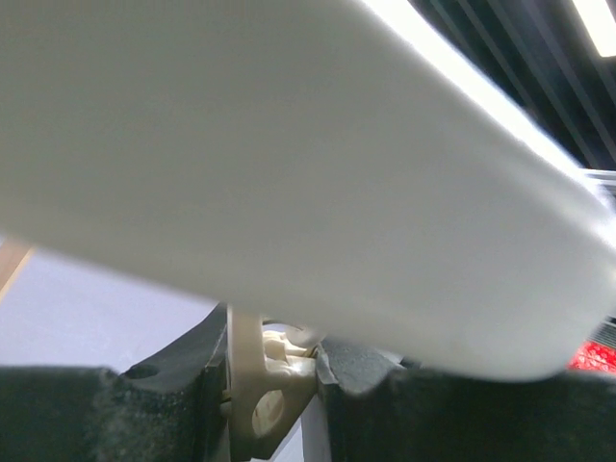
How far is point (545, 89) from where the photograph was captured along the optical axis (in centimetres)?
235.7

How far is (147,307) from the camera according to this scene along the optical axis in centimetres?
73.2

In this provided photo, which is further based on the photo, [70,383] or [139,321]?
[139,321]

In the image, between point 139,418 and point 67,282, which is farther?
point 67,282

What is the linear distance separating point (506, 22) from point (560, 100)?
1.791 feet

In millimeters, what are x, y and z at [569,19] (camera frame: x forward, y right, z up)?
(1992, 1200, 975)

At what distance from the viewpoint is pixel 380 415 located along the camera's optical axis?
1.24 inches

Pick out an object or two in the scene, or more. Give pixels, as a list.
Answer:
- cream hanger clip (263, 385)

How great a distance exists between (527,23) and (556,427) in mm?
2551

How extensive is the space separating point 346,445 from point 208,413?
17 millimetres

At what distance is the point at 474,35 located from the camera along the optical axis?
2.327 metres

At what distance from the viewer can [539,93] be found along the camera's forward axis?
240.8cm

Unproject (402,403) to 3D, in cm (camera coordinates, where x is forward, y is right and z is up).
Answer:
(3.2, 0.7, -1.3)

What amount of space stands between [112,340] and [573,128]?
2.673m

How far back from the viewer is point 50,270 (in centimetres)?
64.9

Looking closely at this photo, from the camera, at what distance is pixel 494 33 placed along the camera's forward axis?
2.256 metres

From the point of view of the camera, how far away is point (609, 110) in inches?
88.95
